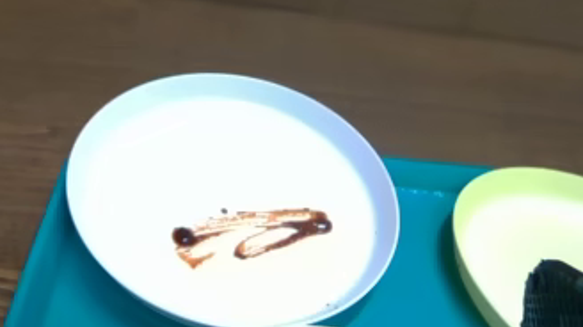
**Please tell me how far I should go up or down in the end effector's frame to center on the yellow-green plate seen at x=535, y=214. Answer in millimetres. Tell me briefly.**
Move 175 millimetres down.

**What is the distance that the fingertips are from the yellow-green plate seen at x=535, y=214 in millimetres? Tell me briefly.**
I estimate 348 millimetres.

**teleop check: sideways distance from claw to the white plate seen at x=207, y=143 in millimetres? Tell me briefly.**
26 millimetres left or so.

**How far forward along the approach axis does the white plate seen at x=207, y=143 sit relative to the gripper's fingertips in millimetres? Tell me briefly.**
The white plate seen at x=207, y=143: 244 millimetres.

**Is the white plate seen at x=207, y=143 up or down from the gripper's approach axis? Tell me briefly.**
Move down.

